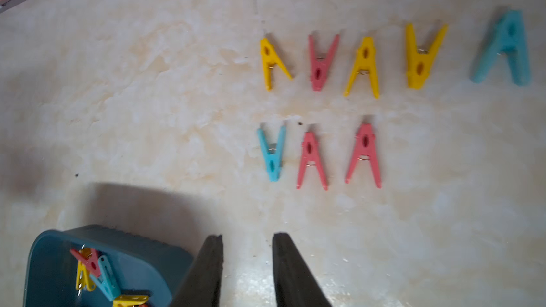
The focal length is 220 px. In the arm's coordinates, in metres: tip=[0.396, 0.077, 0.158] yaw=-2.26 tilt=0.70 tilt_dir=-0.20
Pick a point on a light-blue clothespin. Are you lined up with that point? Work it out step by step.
Light-blue clothespin: at (272, 158)
Going straight down, the gripper lands at: (296, 198)
Gap right in the picture ≈ -0.022 m
Gap up in the picture ≈ 0.040 m
Picture right, in the arm's axes = (cos(yaw), sin(yaw)) = (cos(-2.26), sin(-2.26)) = (-0.636, -0.772)
Picture up, in the arm's axes = (-sin(yaw), cos(yaw)) = (0.772, -0.636)
Move = gap right * picture right + gap up * picture up = -0.022 * (-0.636, -0.772) + 0.040 * (0.772, -0.636) = (0.045, -0.008) m
Target = tip + move = (0.396, 0.077) + (0.045, -0.008) = (0.441, 0.069) m
Length of the move = sqrt(0.045^2 + (-0.008)^2) = 0.046 m
Lined up (within 0.02 m)? 0.046 >= 0.02, so no
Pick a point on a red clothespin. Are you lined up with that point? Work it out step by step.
Red clothespin: at (364, 151)
Going straight down, the gripper lands at: (296, 198)
Gap right in the picture ≈ 0.066 m
Gap up in the picture ≈ 0.045 m
Picture right, in the arm's axes = (cos(yaw), sin(yaw)) = (cos(-2.26), sin(-2.26)) = (-0.636, -0.772)
Picture up, in the arm's axes = (-sin(yaw), cos(yaw)) = (0.772, -0.636)
Move = gap right * picture right + gap up * picture up = 0.066 * (-0.636, -0.772) + 0.045 * (0.772, -0.636) = (-0.007, -0.080) m
Target = tip + move = (0.396, 0.077) + (-0.007, -0.080) = (0.389, -0.003) m
Length of the move = sqrt((-0.007)^2 + (-0.080)^2) = 0.080 m
Lined up (within 0.02 m)? 0.080 >= 0.02, so no
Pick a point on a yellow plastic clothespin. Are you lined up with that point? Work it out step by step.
Yellow plastic clothespin: at (364, 66)
Going straight down, the gripper lands at: (296, 198)
Gap right in the picture ≈ 0.071 m
Gap up in the picture ≈ 0.120 m
Picture right, in the arm's axes = (cos(yaw), sin(yaw)) = (cos(-2.26), sin(-2.26)) = (-0.636, -0.772)
Picture up, in the arm's axes = (-sin(yaw), cos(yaw)) = (0.772, -0.636)
Move = gap right * picture right + gap up * picture up = 0.071 * (-0.636, -0.772) + 0.120 * (0.772, -0.636) = (0.047, -0.131) m
Target = tip + move = (0.396, 0.077) + (0.047, -0.131) = (0.443, -0.054) m
Length of the move = sqrt(0.047^2 + (-0.131)^2) = 0.139 m
Lined up (within 0.02 m)? 0.139 >= 0.02, so no
